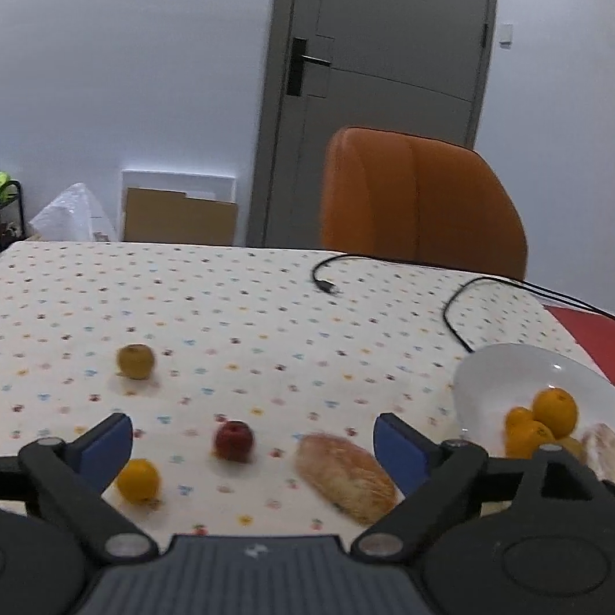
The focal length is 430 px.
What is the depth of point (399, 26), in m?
1.320
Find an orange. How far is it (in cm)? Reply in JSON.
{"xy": [554, 407], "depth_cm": 26.3}
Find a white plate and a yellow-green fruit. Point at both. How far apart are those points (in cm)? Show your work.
White plate: pixel (499, 378), depth ~ 31.1 cm
Yellow-green fruit: pixel (135, 360), depth ~ 29.8 cm
Difference across the image ~ 28.5 cm
Depth difference = 31.1 - 29.8 = 1.3 cm
Total distance = sqrt(difference across the image**2 + depth difference**2) = sqrt(28.5**2 + 1.3**2) = 28.5 cm
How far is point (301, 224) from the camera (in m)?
1.744
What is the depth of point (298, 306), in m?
0.420
